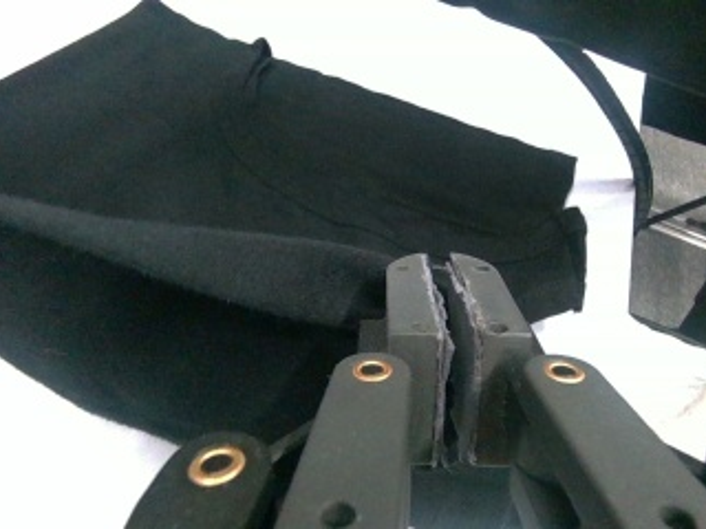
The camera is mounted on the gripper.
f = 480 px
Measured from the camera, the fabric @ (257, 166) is 10.7 in away.
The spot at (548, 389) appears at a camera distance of 2.6 in.
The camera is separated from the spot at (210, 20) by 14.6 in.
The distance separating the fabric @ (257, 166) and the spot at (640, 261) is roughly 46.2 in.
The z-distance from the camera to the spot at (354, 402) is 2.6 in.
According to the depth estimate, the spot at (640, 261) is 45.2 in from the camera.
